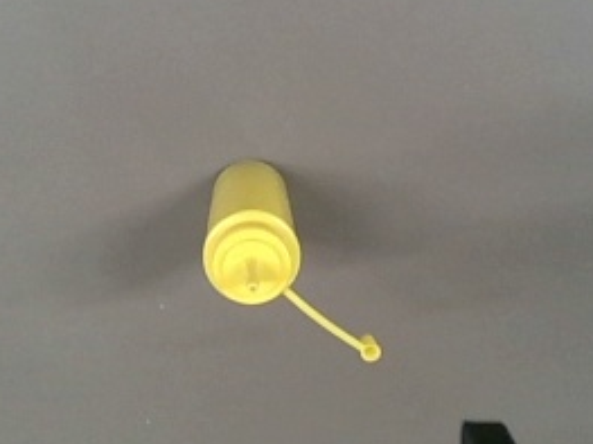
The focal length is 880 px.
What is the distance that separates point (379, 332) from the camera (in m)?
0.597

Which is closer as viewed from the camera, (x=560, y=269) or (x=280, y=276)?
(x=280, y=276)

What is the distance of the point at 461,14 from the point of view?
540 mm

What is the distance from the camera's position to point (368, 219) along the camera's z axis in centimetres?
57.4

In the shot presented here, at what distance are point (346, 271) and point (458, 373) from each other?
0.351 ft

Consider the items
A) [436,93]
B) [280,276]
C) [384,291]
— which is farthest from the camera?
[384,291]

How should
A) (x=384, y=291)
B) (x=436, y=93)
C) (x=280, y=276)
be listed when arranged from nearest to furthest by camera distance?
(x=280, y=276)
(x=436, y=93)
(x=384, y=291)

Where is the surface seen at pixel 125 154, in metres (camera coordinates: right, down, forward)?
(-0.109, -0.043, 0.551)

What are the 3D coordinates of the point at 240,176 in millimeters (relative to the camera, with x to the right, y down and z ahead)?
(-34, -27, 519)

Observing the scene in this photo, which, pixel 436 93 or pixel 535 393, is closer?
pixel 436 93

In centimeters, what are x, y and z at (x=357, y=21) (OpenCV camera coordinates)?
(3.8, -12.6, 53.7)

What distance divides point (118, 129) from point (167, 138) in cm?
3.2

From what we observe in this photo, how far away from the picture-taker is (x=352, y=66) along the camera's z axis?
54.5 centimetres

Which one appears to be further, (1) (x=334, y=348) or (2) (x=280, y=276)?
(1) (x=334, y=348)

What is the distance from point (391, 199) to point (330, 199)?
0.130 feet

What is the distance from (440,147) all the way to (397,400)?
17.7cm

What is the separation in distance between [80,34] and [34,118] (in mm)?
60

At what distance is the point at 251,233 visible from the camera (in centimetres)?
42.1

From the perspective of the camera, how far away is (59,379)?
59.2 cm

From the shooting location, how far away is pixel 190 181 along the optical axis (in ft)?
1.834

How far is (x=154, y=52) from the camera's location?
53.5cm

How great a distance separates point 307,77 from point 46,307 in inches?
8.97

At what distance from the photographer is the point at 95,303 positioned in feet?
1.897
